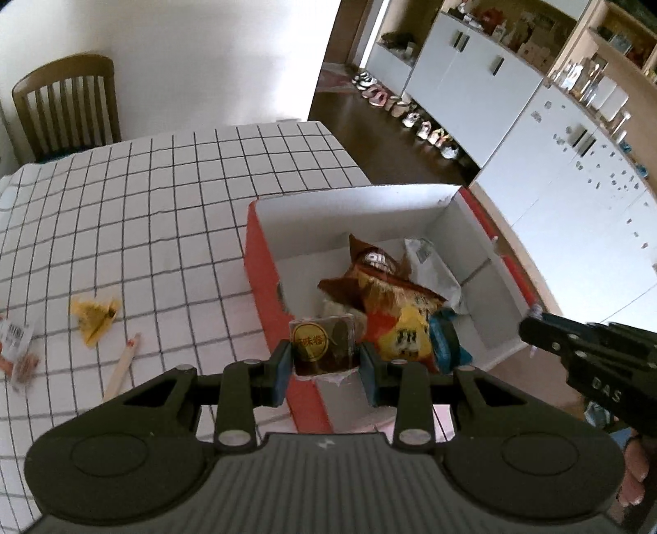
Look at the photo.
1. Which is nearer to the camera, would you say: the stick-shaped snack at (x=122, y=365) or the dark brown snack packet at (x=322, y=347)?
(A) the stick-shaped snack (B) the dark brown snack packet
(B) the dark brown snack packet
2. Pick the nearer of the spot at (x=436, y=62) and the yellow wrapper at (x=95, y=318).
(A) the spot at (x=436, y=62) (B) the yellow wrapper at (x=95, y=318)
(B) the yellow wrapper at (x=95, y=318)
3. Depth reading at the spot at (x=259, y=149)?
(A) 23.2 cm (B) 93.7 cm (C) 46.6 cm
(C) 46.6 cm
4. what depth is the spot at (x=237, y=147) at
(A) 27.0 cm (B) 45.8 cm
(B) 45.8 cm
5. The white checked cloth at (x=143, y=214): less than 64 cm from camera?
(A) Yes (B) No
(A) Yes
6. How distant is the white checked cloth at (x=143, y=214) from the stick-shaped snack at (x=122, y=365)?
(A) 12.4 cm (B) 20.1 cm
(B) 20.1 cm
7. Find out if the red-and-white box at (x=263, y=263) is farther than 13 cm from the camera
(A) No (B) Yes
(B) Yes
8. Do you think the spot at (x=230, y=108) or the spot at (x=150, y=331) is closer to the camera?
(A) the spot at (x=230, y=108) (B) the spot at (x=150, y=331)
(B) the spot at (x=150, y=331)
